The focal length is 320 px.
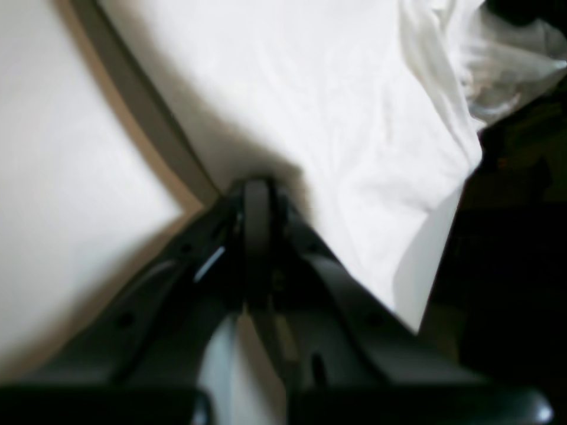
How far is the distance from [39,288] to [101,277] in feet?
0.05

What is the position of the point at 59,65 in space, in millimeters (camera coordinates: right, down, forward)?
(-68, -45, 91)

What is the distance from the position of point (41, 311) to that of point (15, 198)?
31 millimetres

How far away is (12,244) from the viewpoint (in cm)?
7.8

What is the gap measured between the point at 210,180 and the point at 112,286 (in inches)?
1.99

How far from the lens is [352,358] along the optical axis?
0.201ft

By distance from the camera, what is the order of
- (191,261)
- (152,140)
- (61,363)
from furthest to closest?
(152,140), (191,261), (61,363)

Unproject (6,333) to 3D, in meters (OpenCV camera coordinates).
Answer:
(-0.071, 0.031, 0.075)

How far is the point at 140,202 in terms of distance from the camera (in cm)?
10.3

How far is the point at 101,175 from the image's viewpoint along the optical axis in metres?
0.10

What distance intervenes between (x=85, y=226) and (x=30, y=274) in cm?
1.9

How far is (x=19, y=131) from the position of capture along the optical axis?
0.08 metres

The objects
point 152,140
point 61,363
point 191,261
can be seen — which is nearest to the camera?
point 61,363

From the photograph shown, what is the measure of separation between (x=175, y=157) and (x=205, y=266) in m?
0.05

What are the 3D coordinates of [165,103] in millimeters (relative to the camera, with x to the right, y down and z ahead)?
(-42, -39, 111)

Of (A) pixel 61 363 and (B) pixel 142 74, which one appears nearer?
(A) pixel 61 363

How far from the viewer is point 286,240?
0.09m

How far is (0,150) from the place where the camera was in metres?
0.08

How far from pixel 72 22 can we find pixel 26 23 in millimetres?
13

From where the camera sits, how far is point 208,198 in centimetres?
11.8

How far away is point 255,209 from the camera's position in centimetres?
10.6

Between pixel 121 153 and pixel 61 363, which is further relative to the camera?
pixel 121 153
